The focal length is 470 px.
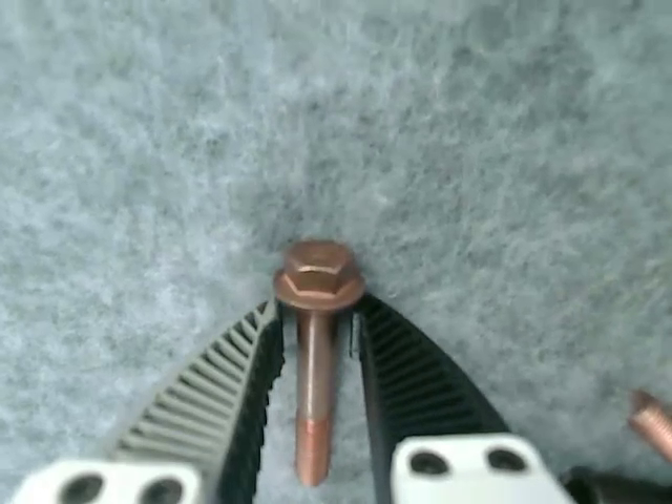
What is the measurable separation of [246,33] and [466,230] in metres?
0.060

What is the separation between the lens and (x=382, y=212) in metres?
0.103

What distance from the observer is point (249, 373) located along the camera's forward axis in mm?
95

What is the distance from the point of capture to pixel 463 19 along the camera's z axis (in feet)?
0.284

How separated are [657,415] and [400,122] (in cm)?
10.4

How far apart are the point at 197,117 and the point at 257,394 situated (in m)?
0.057

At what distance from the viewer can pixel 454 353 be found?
118 mm

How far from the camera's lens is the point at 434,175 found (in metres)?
0.099

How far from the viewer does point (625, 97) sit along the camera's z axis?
92 mm

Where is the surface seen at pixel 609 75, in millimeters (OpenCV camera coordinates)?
(52, -35, 90)

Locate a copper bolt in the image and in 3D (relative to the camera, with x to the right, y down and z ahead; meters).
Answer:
(312,357), at (-0.005, 0.023, 0.111)

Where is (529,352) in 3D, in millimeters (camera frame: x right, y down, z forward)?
(49, 23, 118)

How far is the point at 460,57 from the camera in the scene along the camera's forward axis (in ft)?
0.293

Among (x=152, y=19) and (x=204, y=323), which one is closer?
(x=152, y=19)

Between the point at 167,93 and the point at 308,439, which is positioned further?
the point at 308,439

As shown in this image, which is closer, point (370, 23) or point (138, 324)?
point (370, 23)

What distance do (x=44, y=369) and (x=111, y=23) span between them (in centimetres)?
8.6

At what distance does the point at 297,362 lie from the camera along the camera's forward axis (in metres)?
0.115
